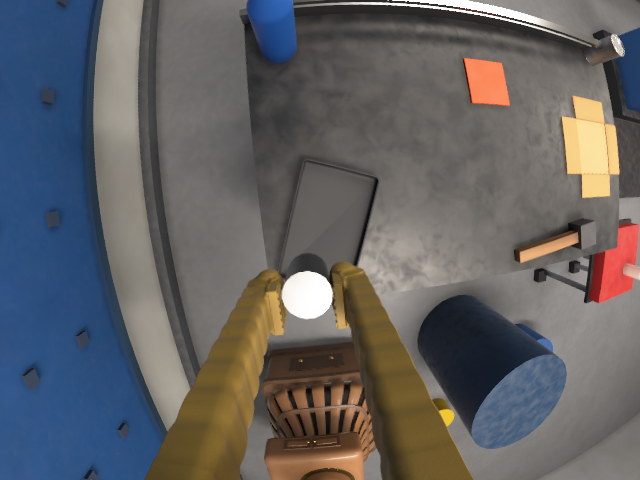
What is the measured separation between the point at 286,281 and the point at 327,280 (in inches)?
1.14

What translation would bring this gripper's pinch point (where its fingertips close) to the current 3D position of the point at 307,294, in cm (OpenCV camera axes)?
(0.0, -0.2, -1.7)

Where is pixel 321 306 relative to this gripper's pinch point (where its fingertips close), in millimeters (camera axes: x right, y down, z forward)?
(10, 7, -15)

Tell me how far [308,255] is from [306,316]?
0.06 m

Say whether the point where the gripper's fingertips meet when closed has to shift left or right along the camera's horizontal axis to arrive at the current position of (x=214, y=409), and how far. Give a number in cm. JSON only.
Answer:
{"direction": "left", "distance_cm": 2.5}

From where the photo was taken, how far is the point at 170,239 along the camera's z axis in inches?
56.58

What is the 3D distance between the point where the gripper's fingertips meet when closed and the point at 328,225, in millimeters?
330

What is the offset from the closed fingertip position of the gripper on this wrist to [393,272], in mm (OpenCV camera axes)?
(151, 22, 345)

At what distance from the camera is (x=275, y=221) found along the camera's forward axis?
0.55 meters

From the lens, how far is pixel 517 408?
0.89 m

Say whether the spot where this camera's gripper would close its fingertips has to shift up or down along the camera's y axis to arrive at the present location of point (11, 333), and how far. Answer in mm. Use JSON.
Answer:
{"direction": "down", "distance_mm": 177}

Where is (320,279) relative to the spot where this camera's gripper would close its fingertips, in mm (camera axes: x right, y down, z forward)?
(9, -13, -19)

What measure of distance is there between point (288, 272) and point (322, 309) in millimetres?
41

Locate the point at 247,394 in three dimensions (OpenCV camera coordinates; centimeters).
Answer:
(-2.9, 6.2, 11.0)

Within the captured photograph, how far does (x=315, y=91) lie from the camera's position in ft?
1.68

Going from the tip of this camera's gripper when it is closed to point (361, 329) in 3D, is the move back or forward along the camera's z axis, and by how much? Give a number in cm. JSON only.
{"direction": "back", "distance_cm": 9.5}

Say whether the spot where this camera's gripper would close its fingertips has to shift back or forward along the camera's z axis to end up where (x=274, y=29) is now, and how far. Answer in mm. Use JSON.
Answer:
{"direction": "forward", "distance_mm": 138}

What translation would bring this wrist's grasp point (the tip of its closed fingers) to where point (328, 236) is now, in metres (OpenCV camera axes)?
(0.025, -0.047, 0.326)

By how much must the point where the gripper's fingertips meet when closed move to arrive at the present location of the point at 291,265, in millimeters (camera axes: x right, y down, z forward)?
(-14, -20, 20)

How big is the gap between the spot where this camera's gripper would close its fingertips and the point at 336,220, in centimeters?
33.2
